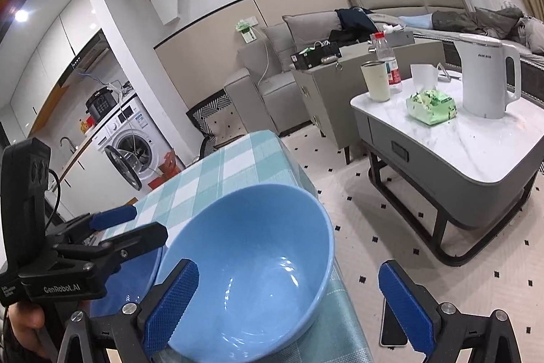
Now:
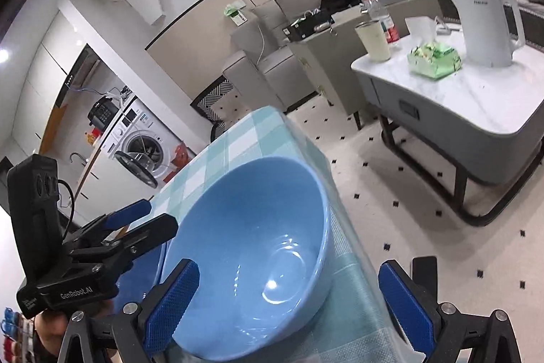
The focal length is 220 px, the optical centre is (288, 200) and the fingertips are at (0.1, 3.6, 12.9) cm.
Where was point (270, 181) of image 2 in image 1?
[274, 205]
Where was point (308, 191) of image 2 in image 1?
[311, 220]
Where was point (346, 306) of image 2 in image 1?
[332, 326]
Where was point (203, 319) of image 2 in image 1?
[195, 325]
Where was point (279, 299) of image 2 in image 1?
[269, 315]
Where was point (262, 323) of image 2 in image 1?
[252, 336]
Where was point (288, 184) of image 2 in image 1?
[292, 210]
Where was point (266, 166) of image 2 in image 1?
[271, 191]
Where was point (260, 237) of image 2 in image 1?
[254, 256]
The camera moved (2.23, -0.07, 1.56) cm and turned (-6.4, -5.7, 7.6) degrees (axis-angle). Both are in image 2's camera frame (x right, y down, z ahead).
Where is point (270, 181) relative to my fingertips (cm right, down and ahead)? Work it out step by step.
In image 1: (274, 205)
Lens distortion: small
Corrected for the turn = (274, 205) rotated by (6.4, 5.7, -7.6) degrees = (295, 181)
Shift in x = 295 - 270 = 25 px
Pixels from centre = 295 - 288 = 7 px
Depth = (focal length * move right - pixels from centre * move ahead) / shift = (220 * 2.23 - 7 * 1.56) / 25 = (490.6 - 10.92) / 25 = 479.68 / 25 = 19.2 cm
Right of the camera = (x - centre x) * depth / focal length = (270 - 288) * 19.2 / 220 = -1.6 cm
Down from the camera = (y - centre y) * depth / focal length = (181 - 200) * 19.2 / 220 = -1.7 cm
From the fingertips = (right, down, depth) - fingertips = (-1.6, -1.7, 19.2) - (0.1, 3.6, 12.9) = (-1.7, -5.3, 6.3) cm
If I closed now, would that point be between the fingertips? no
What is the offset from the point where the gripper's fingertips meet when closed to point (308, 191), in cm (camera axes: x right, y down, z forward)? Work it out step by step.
In image 1: (311, 220)
Lens distortion: small
Corrected for the turn = (311, 220) rotated by (6.4, 5.7, -7.6) degrees = (334, 191)
Shift in x = 334 - 308 = 26 px
Pixels from centre = 334 - 288 = 46 px
Depth = (focal length * move right - pixels from centre * move ahead) / shift = (220 * 2.23 - 46 * 1.56) / 26 = (490.6 - 71.76) / 26 = 418.84 / 26 = 16.1 cm
Right of the camera = (x - centre x) * depth / focal length = (308 - 288) * 16.1 / 220 = 1.5 cm
Down from the camera = (y - centre y) * depth / focal length = (191 - 200) * 16.1 / 220 = -0.7 cm
From the fingertips = (right, down, depth) - fingertips = (1.5, -0.7, 16.1) - (0.1, 3.6, 12.9) = (1.4, -4.3, 3.2) cm
If I closed now, would that point be between the fingertips? no
